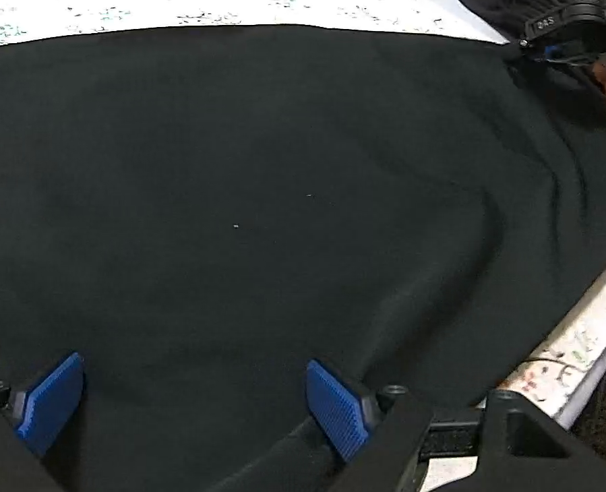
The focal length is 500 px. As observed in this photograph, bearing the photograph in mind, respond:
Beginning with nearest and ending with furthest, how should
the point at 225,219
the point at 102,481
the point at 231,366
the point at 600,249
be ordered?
the point at 102,481
the point at 231,366
the point at 225,219
the point at 600,249

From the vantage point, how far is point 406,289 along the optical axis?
0.626ft

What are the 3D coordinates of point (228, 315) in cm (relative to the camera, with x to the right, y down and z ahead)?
(-2.5, 2.4, 16.7)

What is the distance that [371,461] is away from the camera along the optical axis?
76 mm

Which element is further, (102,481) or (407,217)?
(407,217)

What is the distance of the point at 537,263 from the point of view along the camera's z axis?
0.737 ft

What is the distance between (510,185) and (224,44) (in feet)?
0.61

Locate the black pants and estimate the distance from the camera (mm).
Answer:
(144, 205), 186 mm

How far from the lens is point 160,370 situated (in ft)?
0.48

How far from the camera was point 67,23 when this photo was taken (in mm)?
278

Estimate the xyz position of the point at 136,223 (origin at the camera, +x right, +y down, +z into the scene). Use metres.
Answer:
(-0.063, -0.009, 0.180)

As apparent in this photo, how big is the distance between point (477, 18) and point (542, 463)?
54.0 cm

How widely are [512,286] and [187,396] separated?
14.9 centimetres

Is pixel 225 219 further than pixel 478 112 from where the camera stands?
No

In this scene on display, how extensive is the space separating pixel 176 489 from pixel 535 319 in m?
0.16

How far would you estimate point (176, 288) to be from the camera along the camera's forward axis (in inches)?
6.64

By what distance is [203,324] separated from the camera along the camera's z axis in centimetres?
16.2

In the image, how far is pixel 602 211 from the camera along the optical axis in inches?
10.66
